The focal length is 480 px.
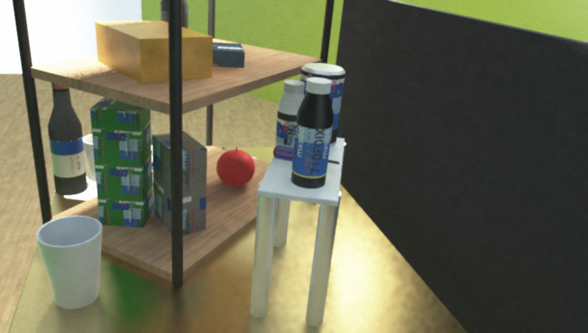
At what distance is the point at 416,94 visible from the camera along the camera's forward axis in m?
0.90

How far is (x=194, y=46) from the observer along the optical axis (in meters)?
0.73

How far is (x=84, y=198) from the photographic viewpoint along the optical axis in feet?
3.13

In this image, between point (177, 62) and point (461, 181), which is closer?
point (177, 62)

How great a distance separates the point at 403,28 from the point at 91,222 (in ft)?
2.19

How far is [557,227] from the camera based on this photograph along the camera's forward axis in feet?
1.99

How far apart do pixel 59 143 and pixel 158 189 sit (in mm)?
233

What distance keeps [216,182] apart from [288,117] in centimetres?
40.1

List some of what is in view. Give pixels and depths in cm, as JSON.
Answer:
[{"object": "cup", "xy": [72, 261], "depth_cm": 62.8}, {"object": "box", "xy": [228, 55], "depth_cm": 85.0}, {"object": "bottle", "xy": [288, 112], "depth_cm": 68.5}]

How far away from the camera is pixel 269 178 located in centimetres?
62.8

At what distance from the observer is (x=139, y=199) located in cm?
82.4

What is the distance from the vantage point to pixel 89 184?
100.9 centimetres

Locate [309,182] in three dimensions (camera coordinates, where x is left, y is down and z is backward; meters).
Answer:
(-0.020, 0.020, -0.607)

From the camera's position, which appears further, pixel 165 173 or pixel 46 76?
pixel 165 173

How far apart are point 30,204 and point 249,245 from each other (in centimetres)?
217.5

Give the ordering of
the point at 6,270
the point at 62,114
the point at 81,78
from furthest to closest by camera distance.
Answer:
the point at 6,270
the point at 62,114
the point at 81,78

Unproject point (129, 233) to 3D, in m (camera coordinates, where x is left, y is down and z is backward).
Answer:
(0.284, 0.116, -0.826)

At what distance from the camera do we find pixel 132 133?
0.78 metres
